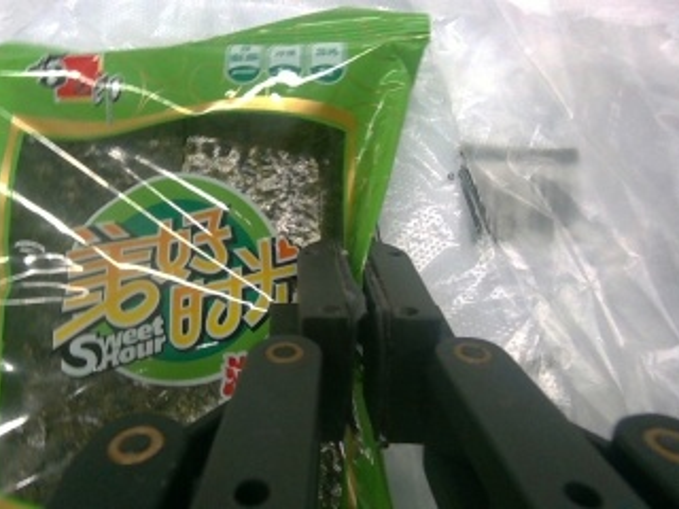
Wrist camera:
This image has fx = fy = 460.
### Depth estimate for the spot at pixel 510,340, please. [cm]
11.7

### Estimate the true distance between the spot at pixel 495,75 and the spot at pixel 618,213. [cm]
4.8

### Along the viewing direction, how far away is the spot at pixel 469,170 in cm?
12.8

### Quick one: depth of the spot at pixel 618,213 in cm?
11.5

### Depth to the spot at pixel 268,164, please. [cm]
10.1

### Depth to the spot at pixel 79,344, please. [cm]
9.2

### How far off is the spot at pixel 495,75 from whoever took this picture in cm?
12.9

### distance from the spot at pixel 79,344 to the spot at pixel 469,170 in cm?
10.5

